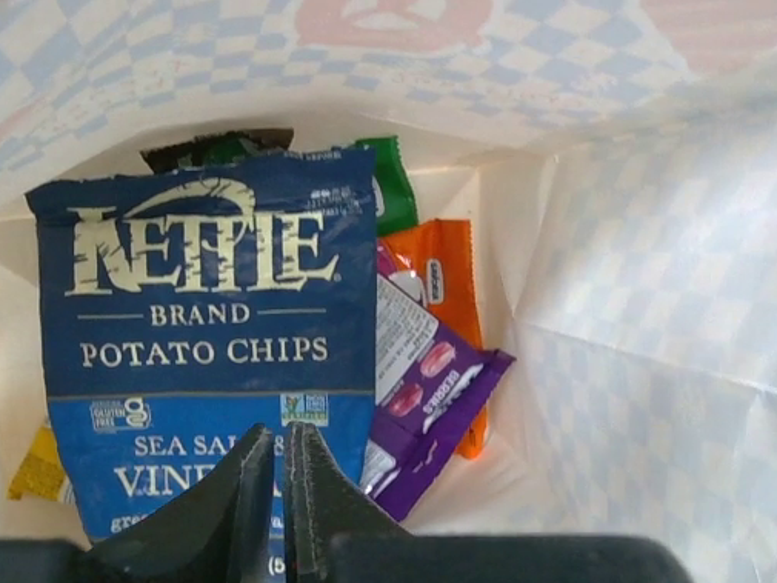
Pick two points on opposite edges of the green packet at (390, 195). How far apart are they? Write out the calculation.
Real size ≈ 4.6 cm
Edge pixels: (375, 137), (400, 229)
Size in the image = √((400 − 375)² + (229 − 137)²) = 95 px
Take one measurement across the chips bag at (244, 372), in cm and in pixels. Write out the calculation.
Real size ≈ 14.1 cm
Edge pixels: (47, 391), (375, 361)
Size in the image = √((375 − 47)² + (391 − 361)²) = 329 px
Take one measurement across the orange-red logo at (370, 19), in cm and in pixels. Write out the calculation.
Real size ≈ 4.9 cm
Edge pixels: (294, 19), (490, 19)
Size in the image = 490 − 294 = 196 px
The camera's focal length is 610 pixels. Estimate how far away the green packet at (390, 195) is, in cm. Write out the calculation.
Depth = focal length × real size / size in the image = 610 × 4.6 / 95 = 29.5 cm
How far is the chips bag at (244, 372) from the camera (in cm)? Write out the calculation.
Depth = focal length × real size / size in the image = 610 × 14.1 / 329 = 26.1 cm
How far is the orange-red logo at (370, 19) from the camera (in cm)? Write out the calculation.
Depth = focal length × real size / size in the image = 610 × 4.9 / 196 = 15.2 cm
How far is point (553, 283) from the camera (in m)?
0.244
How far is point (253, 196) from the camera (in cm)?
24.0
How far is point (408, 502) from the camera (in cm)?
30.1
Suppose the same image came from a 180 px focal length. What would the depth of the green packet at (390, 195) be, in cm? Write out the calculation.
Depth = focal length × real size / size in the image = 180 × 4.6 / 95 = 8.7 cm
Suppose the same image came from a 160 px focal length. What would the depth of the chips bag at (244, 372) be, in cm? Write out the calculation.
Depth = focal length × real size / size in the image = 160 × 14.1 / 329 = 6.9 cm
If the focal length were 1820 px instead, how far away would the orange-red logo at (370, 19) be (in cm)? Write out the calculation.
Depth = focal length × real size / size in the image = 1820 × 4.9 / 196 = 45.5 cm
